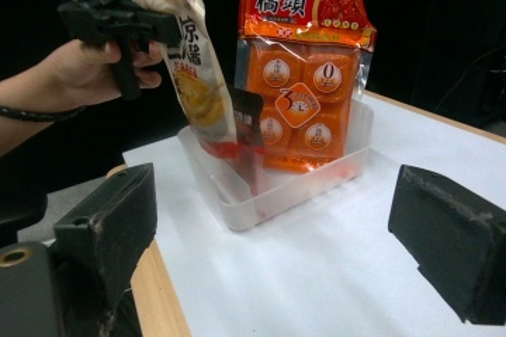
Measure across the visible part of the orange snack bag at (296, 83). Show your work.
Real size: about 17.1 cm
Edges: (237, 79), (361, 88)
Apparent size = sqrt((361 - 237)^2 + (88 - 79)^2) = 124 px
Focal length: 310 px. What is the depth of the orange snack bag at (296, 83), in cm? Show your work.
Distance = focal length * real size / apparent size = 310 * 17.1 / 124 = 42.8 cm
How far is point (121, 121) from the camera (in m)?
1.322
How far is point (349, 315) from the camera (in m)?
0.270
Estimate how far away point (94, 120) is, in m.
1.318
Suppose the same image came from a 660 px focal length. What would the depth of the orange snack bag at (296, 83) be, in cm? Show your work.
Distance = focal length * real size / apparent size = 660 * 17.1 / 124 = 91.0 cm
